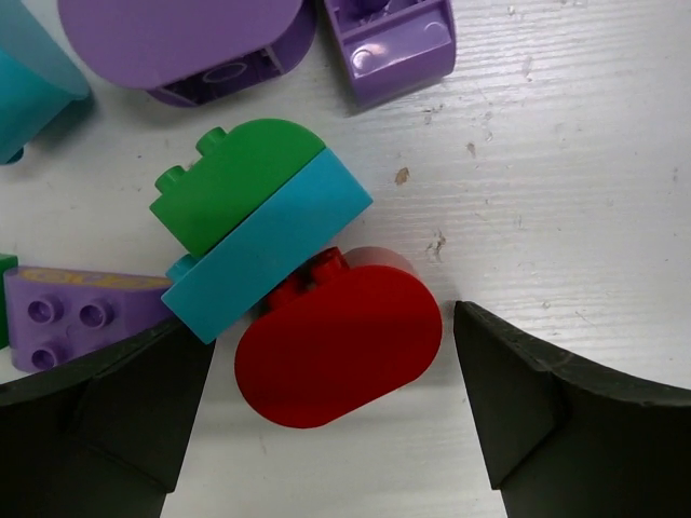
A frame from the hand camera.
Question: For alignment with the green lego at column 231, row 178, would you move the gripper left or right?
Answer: Pretty sure it's left.

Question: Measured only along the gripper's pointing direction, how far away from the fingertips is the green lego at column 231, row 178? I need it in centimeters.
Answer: The green lego at column 231, row 178 is 0.7 cm ahead.

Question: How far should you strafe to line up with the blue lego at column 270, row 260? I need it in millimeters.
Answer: Around 16 mm to the left.

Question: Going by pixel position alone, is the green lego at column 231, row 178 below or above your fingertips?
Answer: In the camera image, the green lego at column 231, row 178 is above the fingertips.

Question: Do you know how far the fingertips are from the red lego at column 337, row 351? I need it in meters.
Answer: roughly 0.030 m

